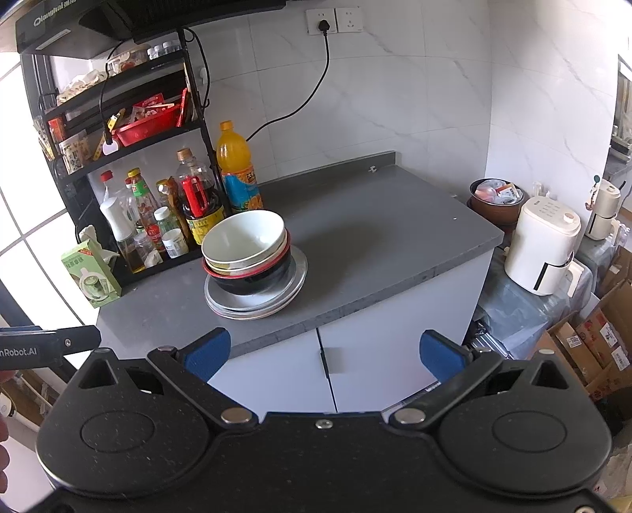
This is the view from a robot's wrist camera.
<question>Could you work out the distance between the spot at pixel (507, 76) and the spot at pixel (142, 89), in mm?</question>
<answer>1314 mm</answer>
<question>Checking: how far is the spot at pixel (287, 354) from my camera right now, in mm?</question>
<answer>552 mm</answer>
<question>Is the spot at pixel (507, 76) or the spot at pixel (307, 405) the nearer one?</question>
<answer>the spot at pixel (307, 405)</answer>
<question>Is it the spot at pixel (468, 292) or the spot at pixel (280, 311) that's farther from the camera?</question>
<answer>the spot at pixel (468, 292)</answer>
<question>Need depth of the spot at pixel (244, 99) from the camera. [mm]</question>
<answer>700 mm</answer>
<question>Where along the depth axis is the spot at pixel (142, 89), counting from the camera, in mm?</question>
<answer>544 mm</answer>
